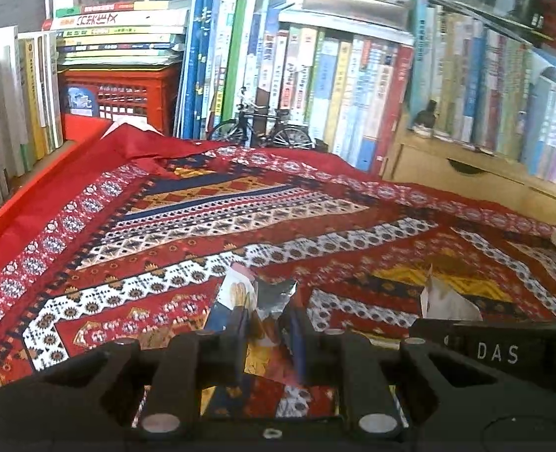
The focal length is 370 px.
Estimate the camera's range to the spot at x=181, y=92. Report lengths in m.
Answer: 0.564 m.
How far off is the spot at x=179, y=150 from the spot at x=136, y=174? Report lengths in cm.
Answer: 8.0 cm.
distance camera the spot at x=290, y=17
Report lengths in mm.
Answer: 486 mm.
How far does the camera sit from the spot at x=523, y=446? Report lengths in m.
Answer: 0.045 m.
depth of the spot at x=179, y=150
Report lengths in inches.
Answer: 21.8 in.
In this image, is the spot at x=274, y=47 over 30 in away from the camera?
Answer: No.
